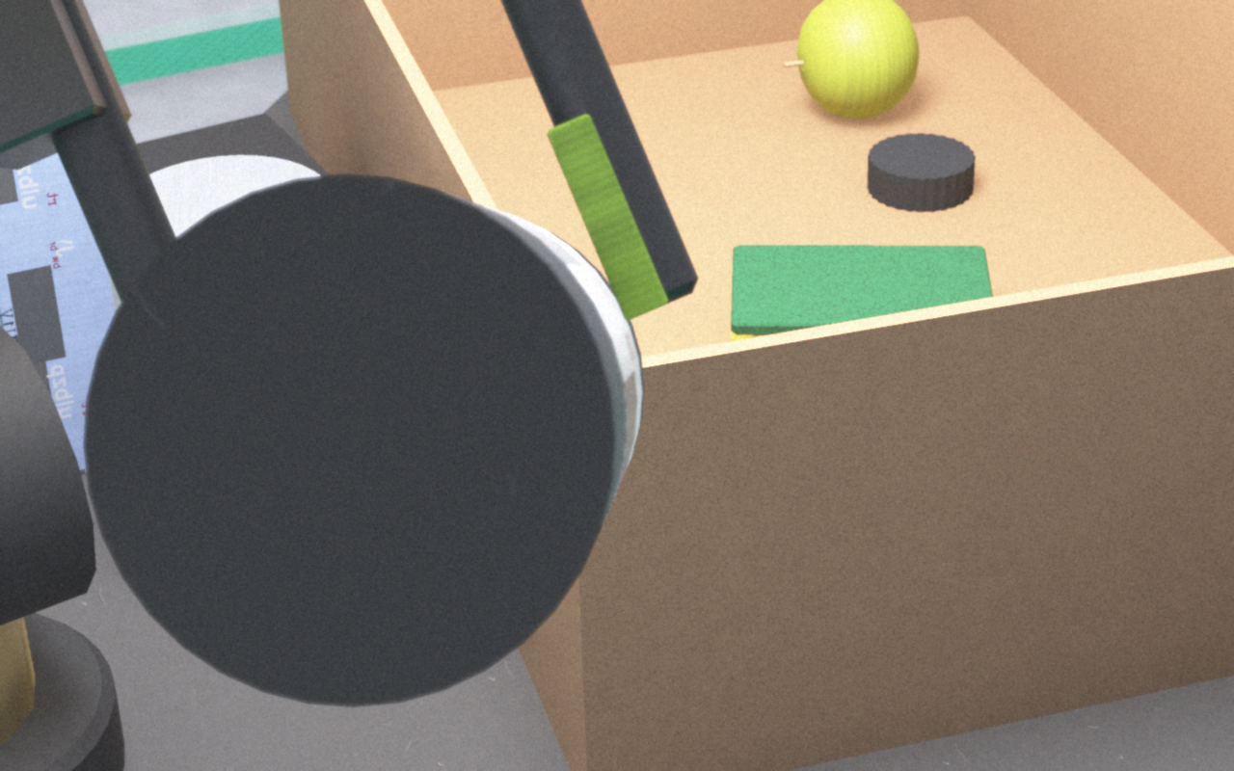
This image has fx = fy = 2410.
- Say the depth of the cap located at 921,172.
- 117.7 cm
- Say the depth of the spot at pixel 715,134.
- 126.3 cm
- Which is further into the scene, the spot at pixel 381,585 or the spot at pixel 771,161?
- the spot at pixel 771,161
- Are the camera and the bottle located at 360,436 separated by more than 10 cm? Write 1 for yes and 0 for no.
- 1
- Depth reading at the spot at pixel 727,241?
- 116.0 cm
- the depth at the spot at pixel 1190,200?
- 116.7 cm
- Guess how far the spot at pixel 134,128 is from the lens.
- 254.2 cm
